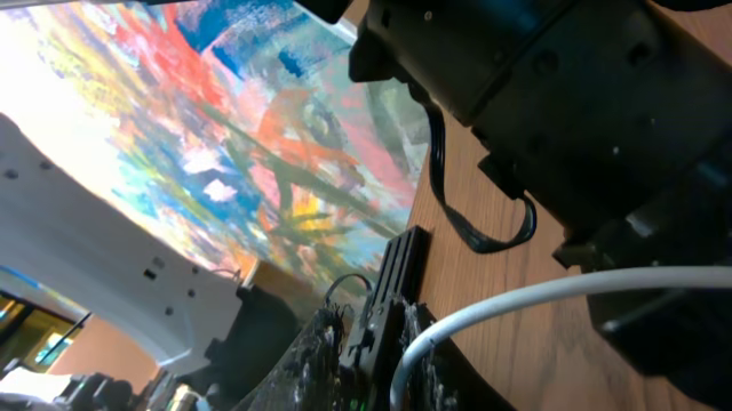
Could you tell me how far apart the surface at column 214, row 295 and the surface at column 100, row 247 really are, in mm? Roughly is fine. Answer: They're about 79 millimeters apart.
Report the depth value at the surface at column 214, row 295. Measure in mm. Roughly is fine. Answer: Around 268 millimeters.
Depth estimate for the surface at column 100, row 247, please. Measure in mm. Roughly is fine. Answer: That's 228 millimeters.
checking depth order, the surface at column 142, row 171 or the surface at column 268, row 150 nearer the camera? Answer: Pretty sure it's the surface at column 268, row 150.
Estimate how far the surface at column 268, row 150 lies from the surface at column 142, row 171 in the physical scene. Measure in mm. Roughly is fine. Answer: It's about 593 millimeters.
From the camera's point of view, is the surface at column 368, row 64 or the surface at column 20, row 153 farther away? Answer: That's the surface at column 20, row 153.
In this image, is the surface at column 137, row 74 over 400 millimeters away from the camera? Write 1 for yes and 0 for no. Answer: 1
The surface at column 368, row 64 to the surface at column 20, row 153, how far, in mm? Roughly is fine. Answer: Close to 217 millimeters.
